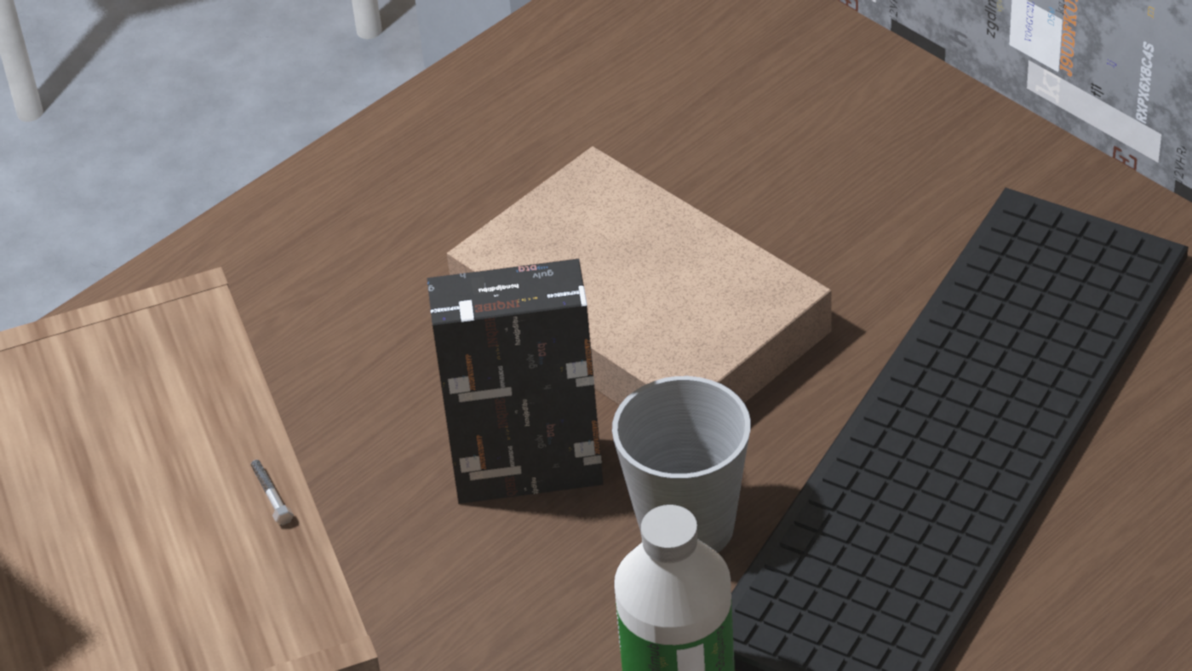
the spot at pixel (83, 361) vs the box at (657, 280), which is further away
The box at (657, 280).
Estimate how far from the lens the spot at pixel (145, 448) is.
135 cm.
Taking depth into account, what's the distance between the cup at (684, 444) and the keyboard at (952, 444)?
17 cm.
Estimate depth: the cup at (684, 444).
171 cm.
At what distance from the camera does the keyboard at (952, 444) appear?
173 cm.
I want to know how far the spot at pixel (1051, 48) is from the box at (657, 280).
33 cm.
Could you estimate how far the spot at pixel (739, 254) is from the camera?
182 cm.
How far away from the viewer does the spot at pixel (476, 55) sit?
204 cm.
